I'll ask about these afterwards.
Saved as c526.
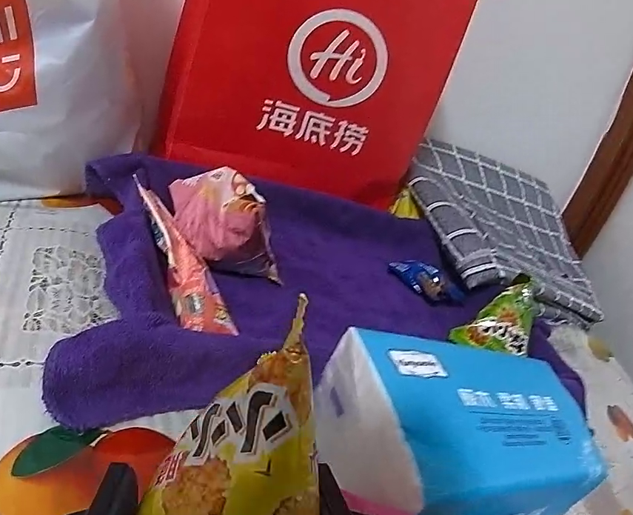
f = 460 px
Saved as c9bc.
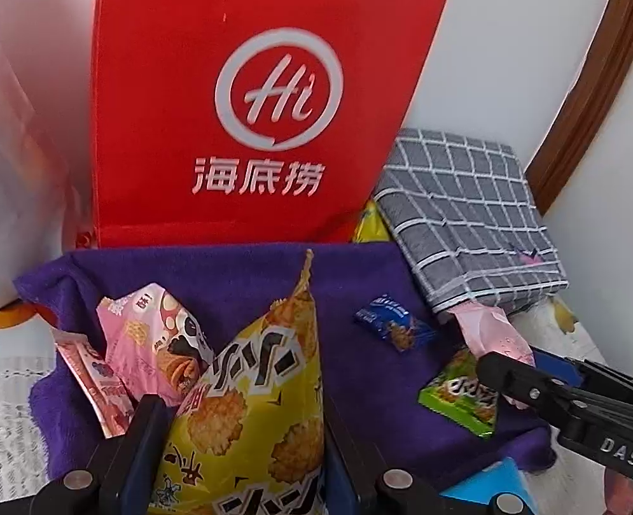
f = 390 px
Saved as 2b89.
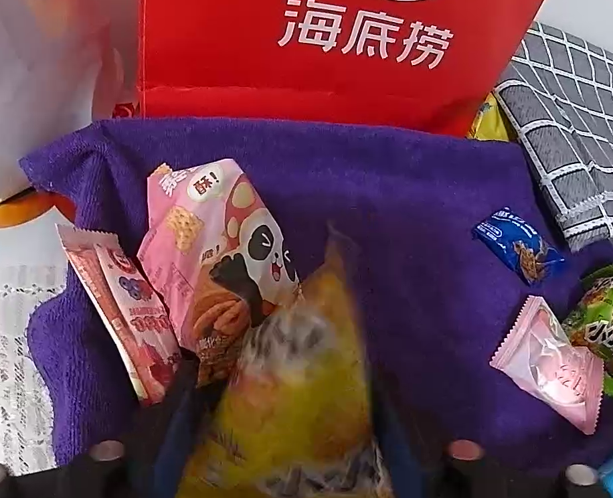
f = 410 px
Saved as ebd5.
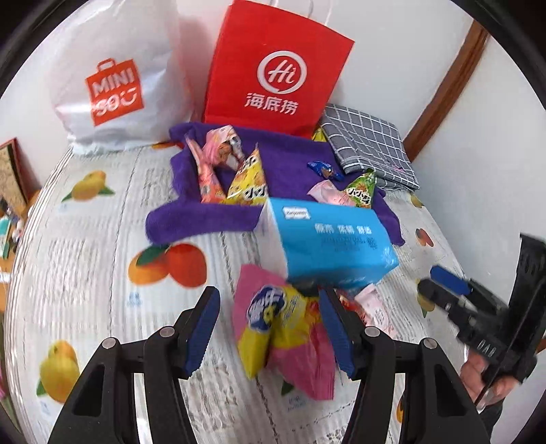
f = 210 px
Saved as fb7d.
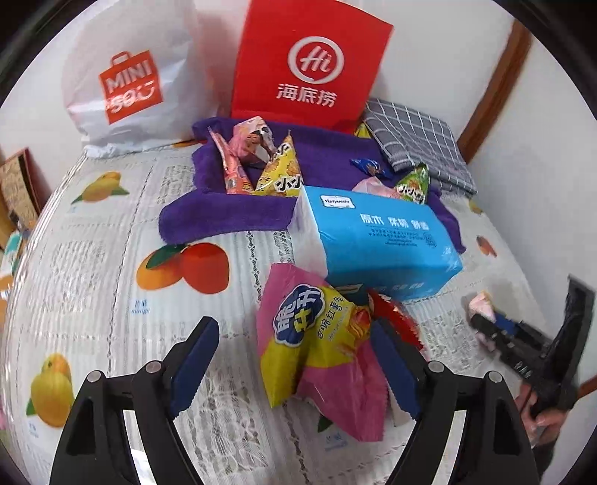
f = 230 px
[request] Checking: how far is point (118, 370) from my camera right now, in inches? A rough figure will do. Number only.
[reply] 4
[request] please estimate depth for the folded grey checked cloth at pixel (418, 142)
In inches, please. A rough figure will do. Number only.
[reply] 16
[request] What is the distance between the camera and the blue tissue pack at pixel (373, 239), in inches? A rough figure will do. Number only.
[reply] 6
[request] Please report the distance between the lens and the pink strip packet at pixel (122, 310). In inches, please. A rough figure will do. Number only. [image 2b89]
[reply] 5
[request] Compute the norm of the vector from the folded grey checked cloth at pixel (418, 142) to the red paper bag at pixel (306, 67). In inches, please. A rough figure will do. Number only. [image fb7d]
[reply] 12
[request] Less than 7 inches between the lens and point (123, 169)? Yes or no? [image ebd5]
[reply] No
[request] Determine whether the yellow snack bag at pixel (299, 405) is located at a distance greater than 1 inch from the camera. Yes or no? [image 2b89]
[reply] Yes
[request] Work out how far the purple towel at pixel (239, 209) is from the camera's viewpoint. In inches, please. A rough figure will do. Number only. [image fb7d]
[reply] 8
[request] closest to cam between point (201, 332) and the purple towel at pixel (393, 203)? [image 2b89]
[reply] point (201, 332)
